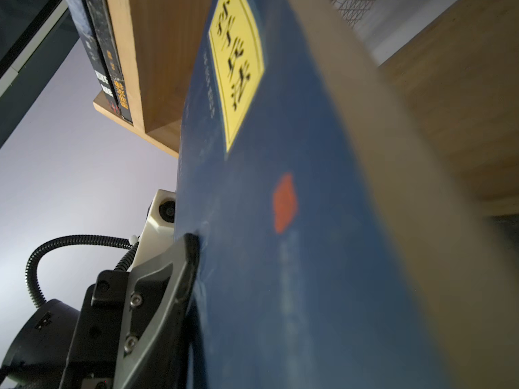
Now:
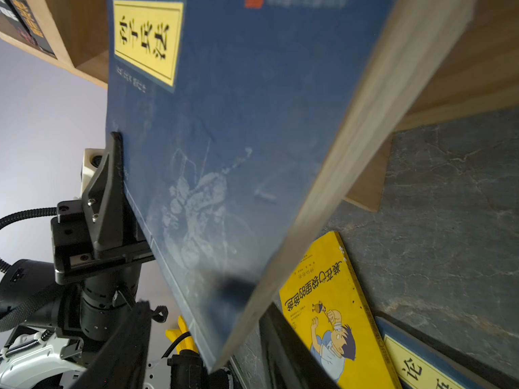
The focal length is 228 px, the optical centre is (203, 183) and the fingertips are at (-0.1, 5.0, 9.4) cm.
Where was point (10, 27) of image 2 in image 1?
[105, 101]
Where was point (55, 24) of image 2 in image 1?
[140, 98]
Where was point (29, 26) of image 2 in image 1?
[119, 100]
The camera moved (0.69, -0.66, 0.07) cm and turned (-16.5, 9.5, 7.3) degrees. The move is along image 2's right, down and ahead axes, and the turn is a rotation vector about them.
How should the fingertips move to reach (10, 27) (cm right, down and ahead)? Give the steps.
Same point in image 1: (105, 101)
Lens distortion: small
With the camera's turn undone = (105, 101) rotated by (16.5, -9.5, -7.3) degrees = (16, 22)
Disparity in x = 16 - 10 = 6 px, too small to triangulate
Depth by eye ≈ 18.9 cm
Right of the camera ≈ -16.1 cm
Down from the camera ≈ -12.2 cm
Offset = (right, down, depth) - fingertips = (-16.1, -12.2, 18.9) - (-0.1, 5.0, 9.4) = (-16.0, -17.2, 9.5) cm
Would the fingertips close on that exact spot? no
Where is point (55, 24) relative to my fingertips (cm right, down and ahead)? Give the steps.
Same point in image 1: (140, 98)
Lens distortion: small
With the camera's turn undone = (140, 98) rotated by (16.5, -9.5, -7.3) degrees = (63, 16)
Disparity in x = 63 - 55 = 8 px, too small to triangulate
Depth by eye ≈ 15.1 cm
Right of the camera ≈ -9.9 cm
Down from the camera ≈ -9.9 cm
Offset = (right, down, depth) - fingertips = (-9.9, -9.9, 15.1) - (-0.1, 5.0, 9.4) = (-9.8, -14.9, 5.7) cm
Would the fingertips close on that exact spot? no
